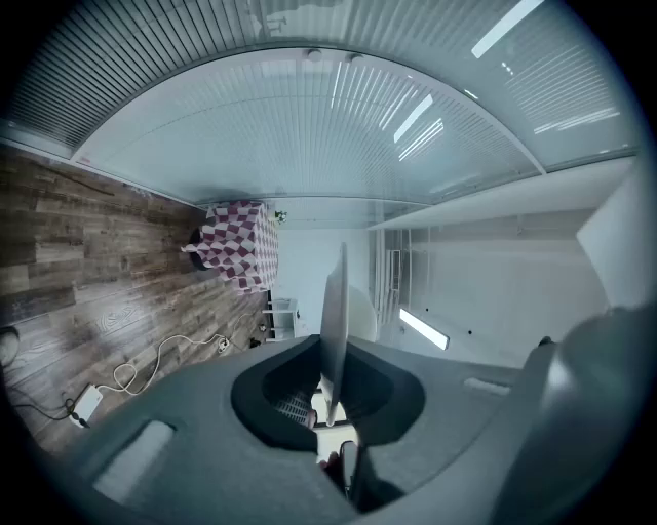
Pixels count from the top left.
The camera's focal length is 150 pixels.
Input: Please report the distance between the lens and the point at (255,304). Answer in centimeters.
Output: 281.2 cm
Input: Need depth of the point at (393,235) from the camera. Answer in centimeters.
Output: 372.6 cm
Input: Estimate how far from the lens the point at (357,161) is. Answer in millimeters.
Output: 769 mm
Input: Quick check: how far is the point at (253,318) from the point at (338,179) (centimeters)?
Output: 274.0 cm
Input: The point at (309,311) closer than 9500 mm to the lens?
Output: Yes
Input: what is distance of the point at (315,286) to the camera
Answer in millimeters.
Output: 3871 mm
